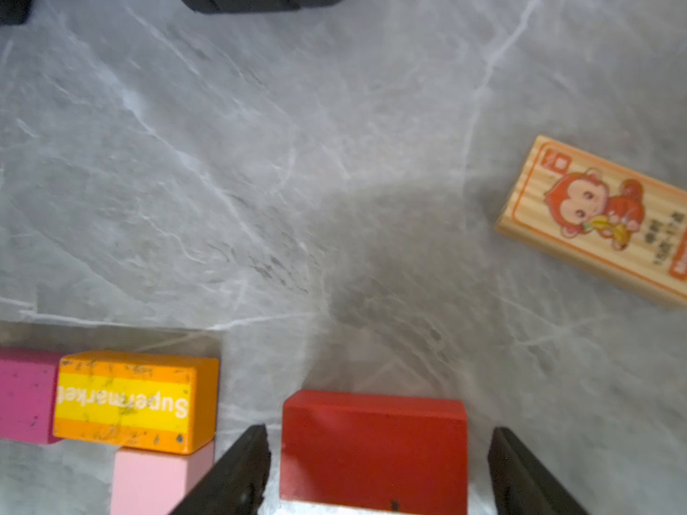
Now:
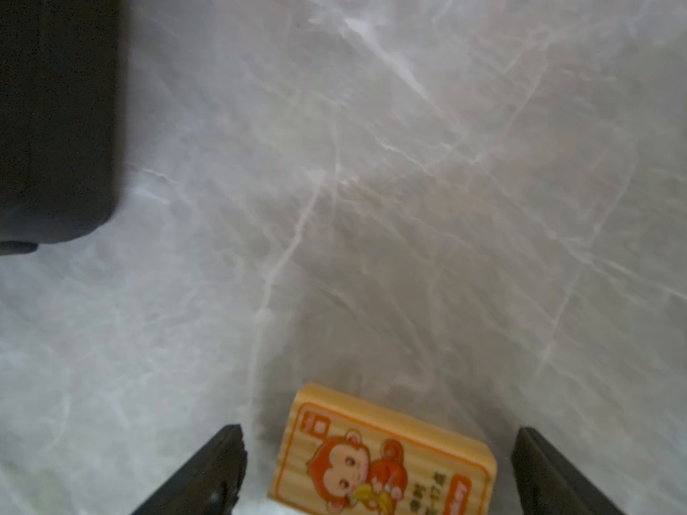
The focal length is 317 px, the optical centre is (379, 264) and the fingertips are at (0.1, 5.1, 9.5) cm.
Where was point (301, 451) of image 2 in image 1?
[540, 182]
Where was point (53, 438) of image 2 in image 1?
[279, 181]
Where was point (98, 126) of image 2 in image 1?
out of view
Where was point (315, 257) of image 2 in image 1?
[539, 44]
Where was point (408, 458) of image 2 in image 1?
[647, 197]
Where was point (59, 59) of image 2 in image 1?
out of view
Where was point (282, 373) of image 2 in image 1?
[497, 143]
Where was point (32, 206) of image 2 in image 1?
out of view
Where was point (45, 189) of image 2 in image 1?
out of view
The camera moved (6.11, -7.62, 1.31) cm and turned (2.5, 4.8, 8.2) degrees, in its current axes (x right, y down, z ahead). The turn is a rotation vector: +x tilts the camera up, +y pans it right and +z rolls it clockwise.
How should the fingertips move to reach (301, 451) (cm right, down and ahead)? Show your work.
Same point in image 1: (540, 182)
Lens distortion: small
Without the rotation = (540, 182) rotated by (-2.5, -4.8, -8.2) degrees = (495, 180)
Parallax in y = 180 - 451 = -271 px
Pixels from centre = 180 - 264 = -84 px
Depth = (focal length · move down - pixels from centre · move ahead) / parallax = (317 · (-7.62) - (-84) · 1.31) / (-271) = (-2415.54 - (-110.04)) / (-271) = -2305.5 / (-271) = 8.5 cm
Right of the camera ≈ -2.1 cm
Down from the camera ≈ 4.7 cm
Offset = (right, down, depth) - fingertips = (-2.1, 4.7, 8.5) - (0.1, 5.1, 9.5) = (-2.2, -0.4, -1.0) cm
Would closing now pinch that exact spot? maybe
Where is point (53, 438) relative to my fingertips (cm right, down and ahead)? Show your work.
Same point in image 1: (279, 181)
Lens distortion: small
Without the rotation = (279, 181) rotated by (-2.5, -4.8, -8.2) degrees = (240, 210)
Parallax in y = 210 - 438 = -228 px
Pixels from centre = 210 - 264 = -54 px
Depth = (focal length · move down - pixels from centre · move ahead) / parallax = (317 · (-7.62) - (-54) · 1.31) / (-228) = (-2415.54 - (-70.74)) / (-228) = -2344.8 / (-228) = 10.3 cm
Right of the camera ≈ -10.6 cm
Down from the camera ≈ 5.3 cm
Offset = (right, down, depth) - fingertips = (-10.6, 5.3, 10.3) - (0.1, 5.1, 9.5) = (-10.7, 0.2, 0.8) cm
Would closing now pinch that exact spot? no
